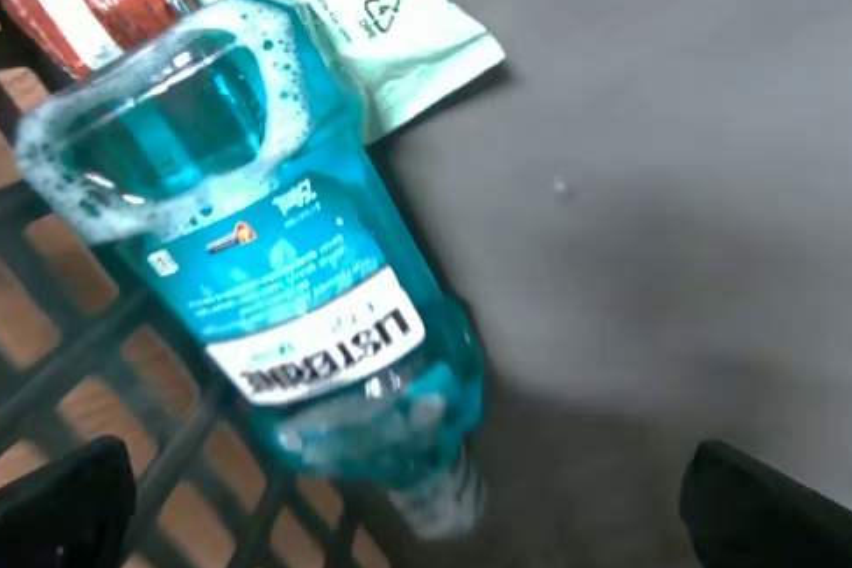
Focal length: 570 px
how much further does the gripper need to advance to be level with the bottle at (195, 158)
Still 6.2 cm.
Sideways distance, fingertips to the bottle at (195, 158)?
Estimate: 4.8 cm to the left.
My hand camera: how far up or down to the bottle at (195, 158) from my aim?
Target offset 3.7 cm up.
